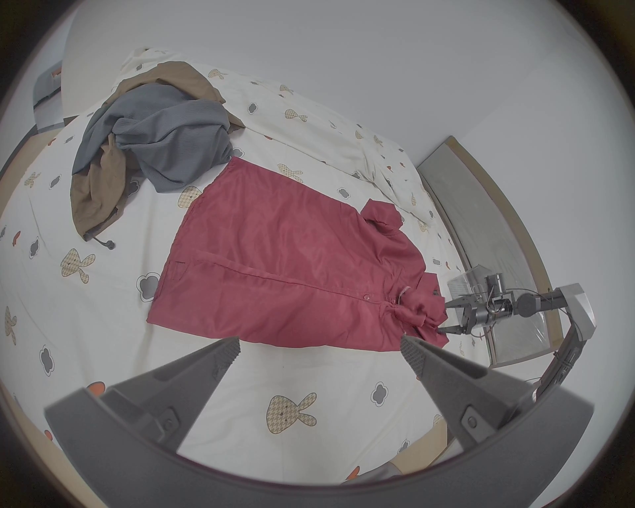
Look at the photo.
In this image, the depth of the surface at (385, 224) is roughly 425 millimetres.
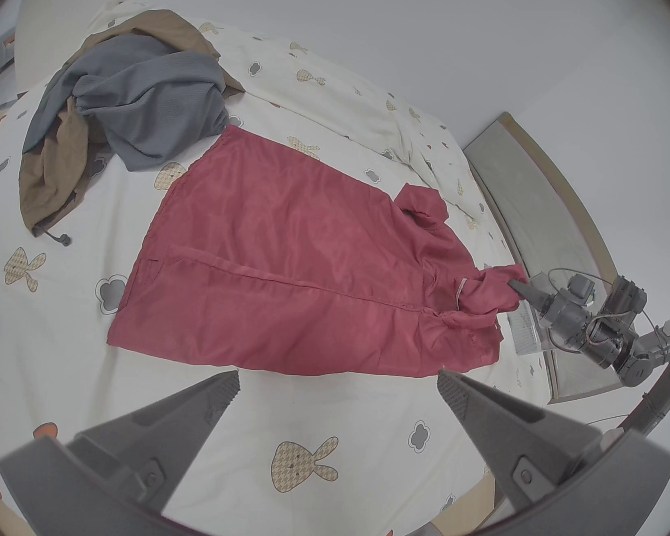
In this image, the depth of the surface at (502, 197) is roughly 909 millimetres.
